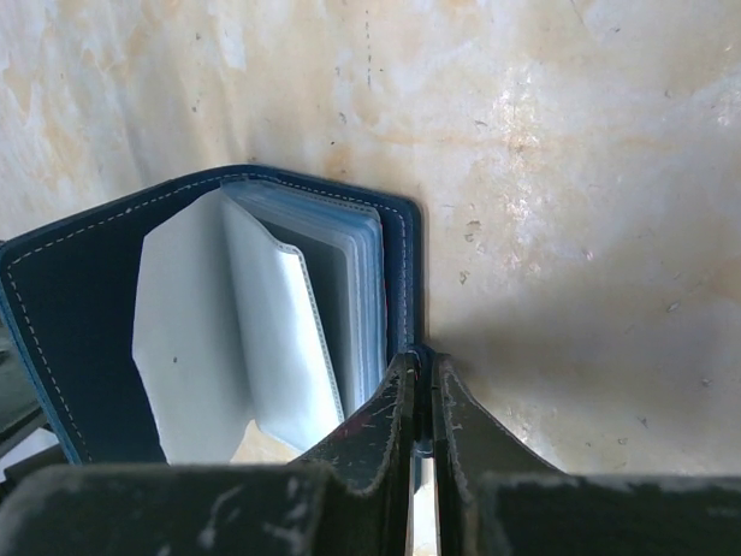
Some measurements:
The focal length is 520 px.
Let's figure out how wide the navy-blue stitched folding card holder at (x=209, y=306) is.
10 cm.

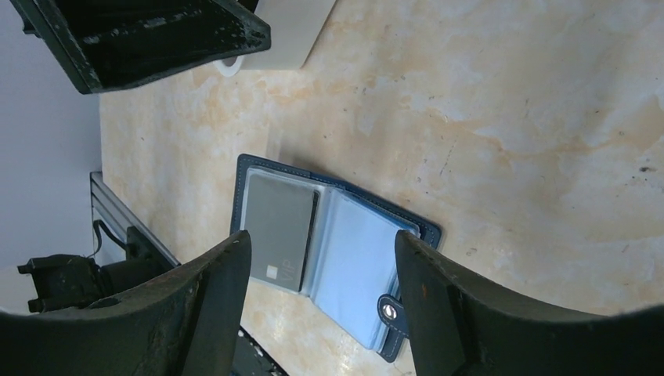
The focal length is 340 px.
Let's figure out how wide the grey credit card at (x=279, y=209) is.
5 cm.

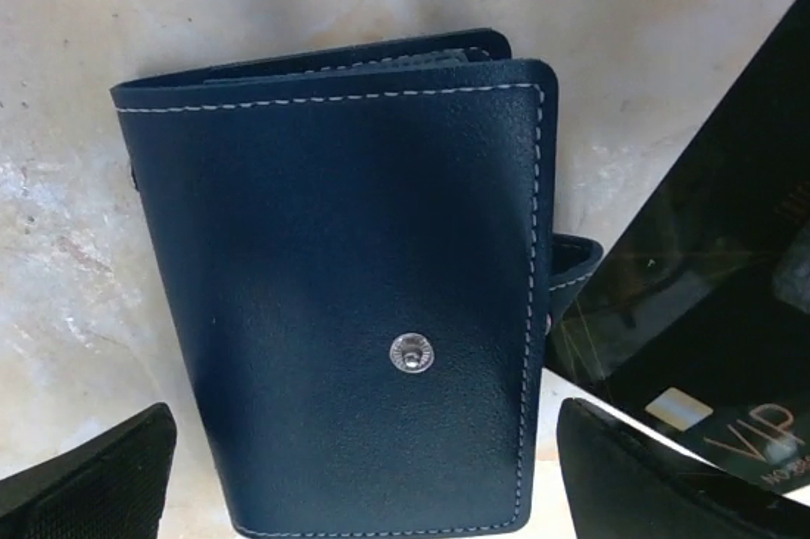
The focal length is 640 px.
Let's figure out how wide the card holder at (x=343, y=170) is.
9 cm.

